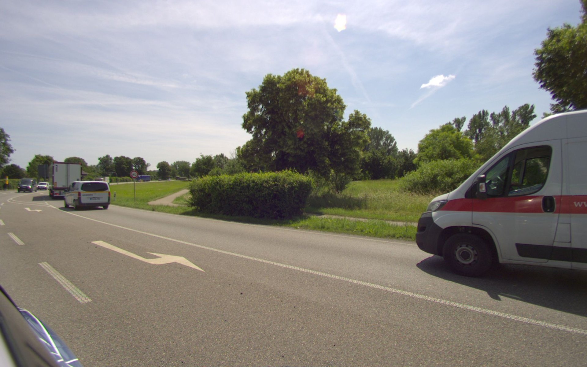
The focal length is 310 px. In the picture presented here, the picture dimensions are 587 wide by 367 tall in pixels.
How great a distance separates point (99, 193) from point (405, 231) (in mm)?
18176

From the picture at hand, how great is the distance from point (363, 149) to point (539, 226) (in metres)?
16.4

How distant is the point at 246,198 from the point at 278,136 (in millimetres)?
8506

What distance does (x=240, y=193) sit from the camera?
554 inches

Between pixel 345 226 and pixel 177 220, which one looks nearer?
pixel 345 226

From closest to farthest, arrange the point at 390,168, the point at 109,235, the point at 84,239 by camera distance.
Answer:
the point at 84,239
the point at 109,235
the point at 390,168

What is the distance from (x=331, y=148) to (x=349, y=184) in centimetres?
1057

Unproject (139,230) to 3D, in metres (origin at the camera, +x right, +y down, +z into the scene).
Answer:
(-5.12, 1.59, 10.45)

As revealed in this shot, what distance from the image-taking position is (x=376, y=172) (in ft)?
151

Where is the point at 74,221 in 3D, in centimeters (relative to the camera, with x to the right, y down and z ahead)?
(-945, 167, 1342)

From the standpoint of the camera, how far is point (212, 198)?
51.4 ft

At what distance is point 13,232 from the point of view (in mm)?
10244

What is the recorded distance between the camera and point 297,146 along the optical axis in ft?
58.4

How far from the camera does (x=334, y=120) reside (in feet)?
67.0

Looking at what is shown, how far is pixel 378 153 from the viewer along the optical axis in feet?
153

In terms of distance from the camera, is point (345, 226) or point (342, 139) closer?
point (345, 226)

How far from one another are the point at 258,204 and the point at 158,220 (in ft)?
15.3

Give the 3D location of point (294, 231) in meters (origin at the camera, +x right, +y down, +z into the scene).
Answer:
(0.17, 1.56, 10.01)

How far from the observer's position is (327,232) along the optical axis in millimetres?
9784

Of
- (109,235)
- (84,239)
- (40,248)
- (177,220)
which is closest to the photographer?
(40,248)

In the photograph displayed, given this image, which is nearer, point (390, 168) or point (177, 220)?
point (177, 220)

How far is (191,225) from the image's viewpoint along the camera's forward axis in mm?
11467

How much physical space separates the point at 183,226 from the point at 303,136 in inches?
394
